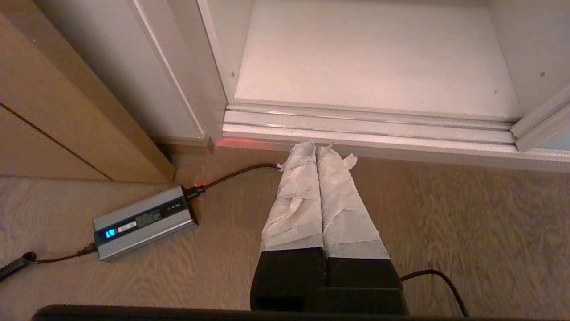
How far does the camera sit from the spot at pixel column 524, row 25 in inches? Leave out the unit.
30.8
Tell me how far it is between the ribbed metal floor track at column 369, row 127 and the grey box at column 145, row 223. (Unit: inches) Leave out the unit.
23.7
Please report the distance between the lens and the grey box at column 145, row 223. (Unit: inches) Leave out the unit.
26.7
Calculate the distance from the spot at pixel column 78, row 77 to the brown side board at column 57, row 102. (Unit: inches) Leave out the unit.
2.9
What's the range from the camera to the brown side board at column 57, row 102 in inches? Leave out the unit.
17.7
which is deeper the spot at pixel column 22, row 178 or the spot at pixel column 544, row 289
spot at pixel column 22, row 178
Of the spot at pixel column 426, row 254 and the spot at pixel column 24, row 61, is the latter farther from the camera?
nope
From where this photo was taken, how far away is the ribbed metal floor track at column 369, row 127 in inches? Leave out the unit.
29.9
